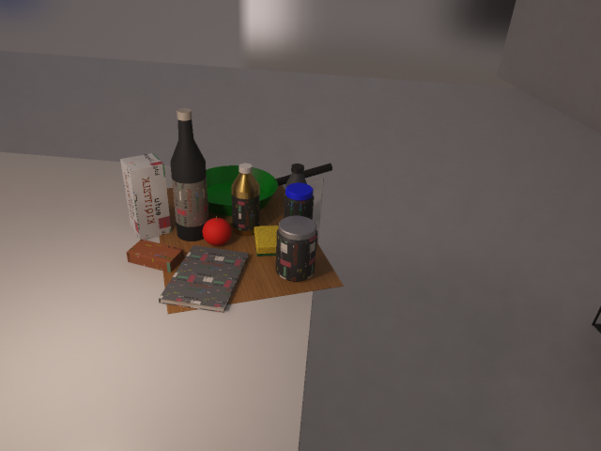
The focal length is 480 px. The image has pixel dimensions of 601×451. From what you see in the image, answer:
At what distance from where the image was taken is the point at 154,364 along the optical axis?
0.796 metres

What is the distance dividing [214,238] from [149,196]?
0.172 m

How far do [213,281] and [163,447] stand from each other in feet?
1.189

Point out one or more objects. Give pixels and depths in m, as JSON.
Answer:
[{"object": "sponge", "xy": [266, 240], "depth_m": 1.089}, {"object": "box", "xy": [146, 195], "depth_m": 1.063}, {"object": "bottle", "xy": [189, 181], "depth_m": 1.036}, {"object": "book", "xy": [205, 279], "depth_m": 0.976}]

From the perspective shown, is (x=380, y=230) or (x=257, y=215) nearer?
(x=257, y=215)

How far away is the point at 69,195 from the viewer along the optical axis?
127.4cm

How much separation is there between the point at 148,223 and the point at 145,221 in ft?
0.035

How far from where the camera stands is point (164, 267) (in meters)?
1.005

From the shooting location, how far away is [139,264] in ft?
3.363

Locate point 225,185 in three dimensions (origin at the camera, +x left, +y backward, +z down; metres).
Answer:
(0.214, -1.363, -0.114)

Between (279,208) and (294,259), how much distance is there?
1.084ft

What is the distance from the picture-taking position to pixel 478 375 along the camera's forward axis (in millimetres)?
1694

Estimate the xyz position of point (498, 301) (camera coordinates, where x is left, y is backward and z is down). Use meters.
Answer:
(-0.854, -2.058, 0.327)

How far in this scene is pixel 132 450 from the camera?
0.662 metres

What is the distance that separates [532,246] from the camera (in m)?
2.454

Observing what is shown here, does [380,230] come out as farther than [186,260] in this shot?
Yes

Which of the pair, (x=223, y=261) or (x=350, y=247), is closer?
(x=223, y=261)

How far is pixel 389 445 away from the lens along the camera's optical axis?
1.438 meters
